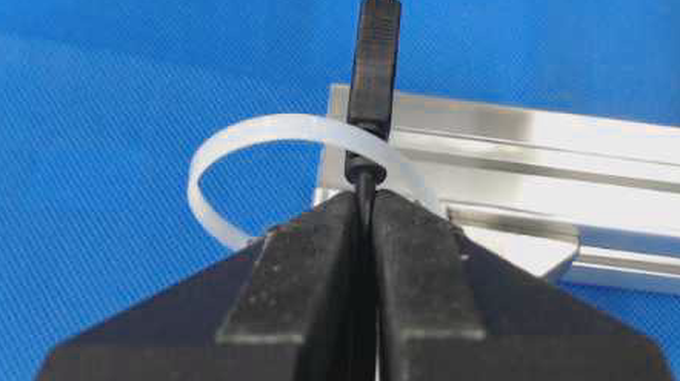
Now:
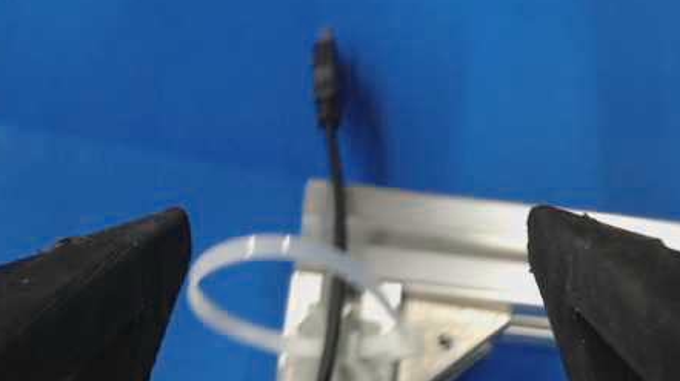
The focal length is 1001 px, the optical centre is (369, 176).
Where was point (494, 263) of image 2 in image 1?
[560, 182]
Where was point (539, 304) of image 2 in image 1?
[612, 231]
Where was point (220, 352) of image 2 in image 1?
hidden
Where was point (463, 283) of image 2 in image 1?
[520, 204]
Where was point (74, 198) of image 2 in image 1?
[48, 109]
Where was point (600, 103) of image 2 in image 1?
[669, 10]
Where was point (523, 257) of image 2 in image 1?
[592, 174]
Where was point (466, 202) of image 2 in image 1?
[522, 108]
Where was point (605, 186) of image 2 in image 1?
[678, 103]
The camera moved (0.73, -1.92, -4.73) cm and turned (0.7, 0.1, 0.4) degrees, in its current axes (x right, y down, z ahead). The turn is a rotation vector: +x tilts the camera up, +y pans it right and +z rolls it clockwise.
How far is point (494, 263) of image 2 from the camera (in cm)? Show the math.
In image 1: (560, 182)
Lens distortion: small
Corrected for the turn = (560, 182) rotated by (-0.7, -0.1, -0.4) degrees = (558, 193)
Shift in y = 193 − 263 = -70 px
Pixels from centre = 193 − 176 = 17 px
Depth = (focal length × move down − pixels from centre × move ahead) ÷ shift = (1001 × (-1.92) − 17 × (-4.73)) ÷ (-70) = (-1921.92 − (-80.41)) ÷ (-70) = -1841.51 ÷ (-70) = 26.3 cm
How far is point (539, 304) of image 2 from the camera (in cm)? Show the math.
In image 1: (612, 231)
Lens distortion: small
Corrected for the turn = (612, 231) rotated by (-0.7, -0.1, -0.4) degrees = (611, 242)
Shift in x = 611 − 539 = 72 px
Pixels from centre = 611 − 369 = 242 px
Depth = (focal length × move right − pixels from centre × move ahead) ÷ shift = (1001 × 0.73 − 242 × (-4.73)) ÷ 72 = (730.73 − (-1144.66)) ÷ 72 = 1875.39 ÷ 72 = 26.0 cm
